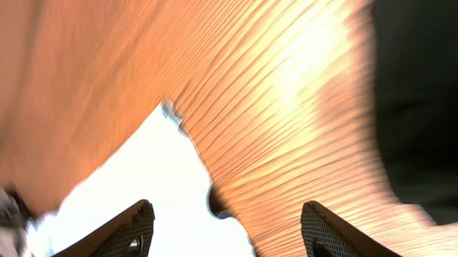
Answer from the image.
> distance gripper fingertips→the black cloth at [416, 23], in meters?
0.178 m
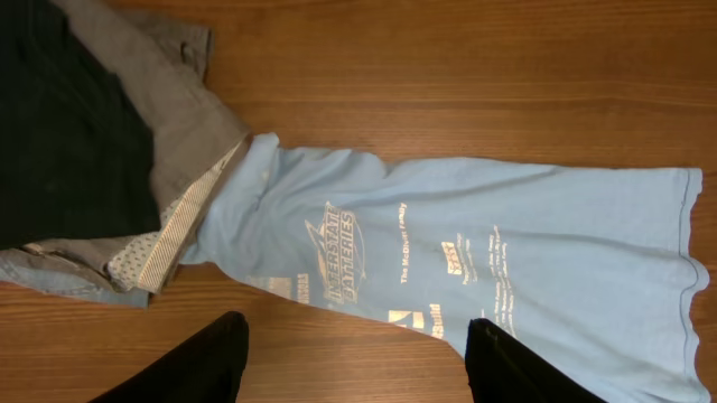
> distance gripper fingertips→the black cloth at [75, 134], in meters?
0.335 m
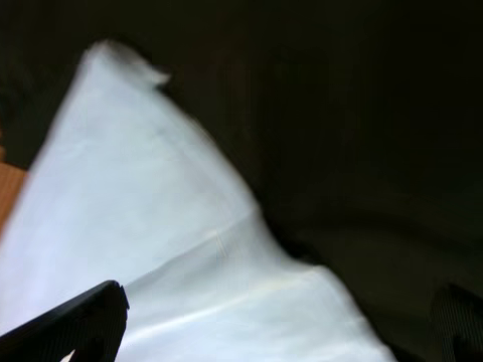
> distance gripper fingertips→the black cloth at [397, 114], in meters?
0.108 m
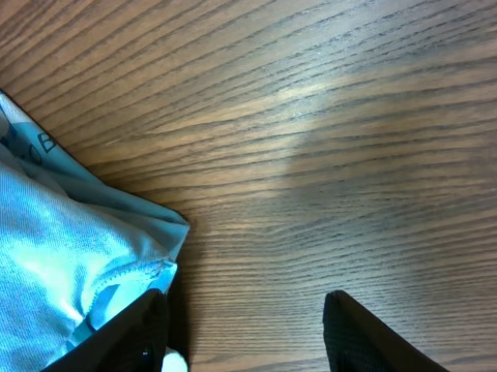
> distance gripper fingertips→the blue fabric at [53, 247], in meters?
0.130 m
